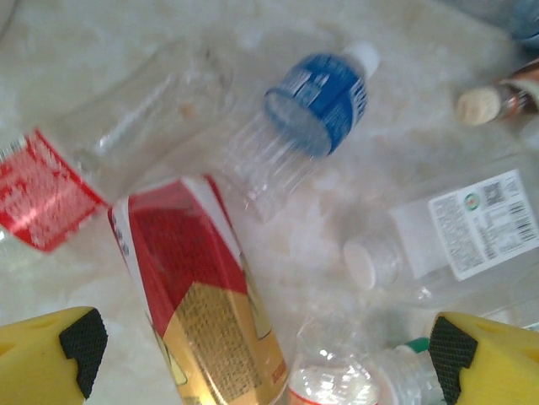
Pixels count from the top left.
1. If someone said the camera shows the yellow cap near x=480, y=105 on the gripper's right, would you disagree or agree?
Agree
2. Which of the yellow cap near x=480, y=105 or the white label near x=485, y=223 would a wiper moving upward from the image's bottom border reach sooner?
The white label
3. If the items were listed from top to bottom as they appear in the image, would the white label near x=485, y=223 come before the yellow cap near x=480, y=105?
No
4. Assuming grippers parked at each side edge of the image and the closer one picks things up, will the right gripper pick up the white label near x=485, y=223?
Yes
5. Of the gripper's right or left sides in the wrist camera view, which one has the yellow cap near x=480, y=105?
Right
